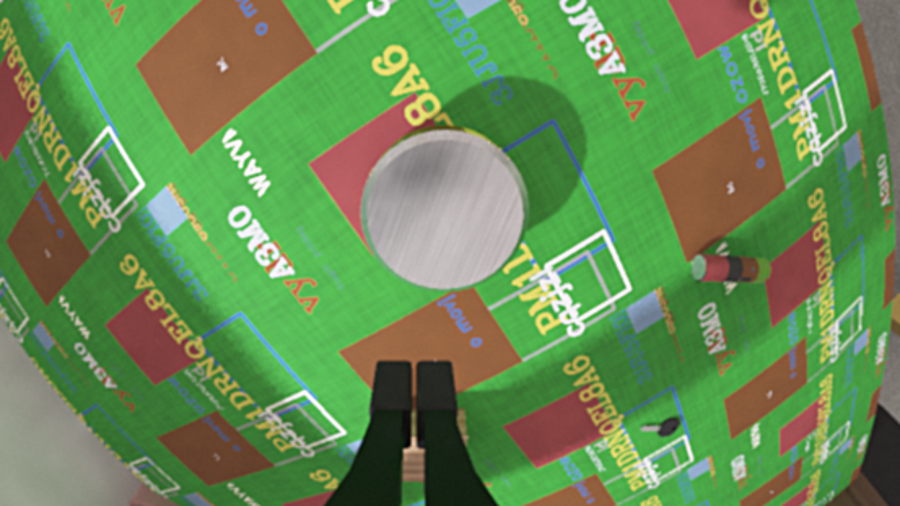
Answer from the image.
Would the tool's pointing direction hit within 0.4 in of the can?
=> No.
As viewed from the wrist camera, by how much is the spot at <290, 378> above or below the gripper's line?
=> Down: 5 in.
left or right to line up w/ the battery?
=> Right.
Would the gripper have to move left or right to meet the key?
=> Right.
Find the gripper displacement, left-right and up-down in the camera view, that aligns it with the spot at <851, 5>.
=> Right: 13 in; up: 7 in.
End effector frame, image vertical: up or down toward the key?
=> Down.
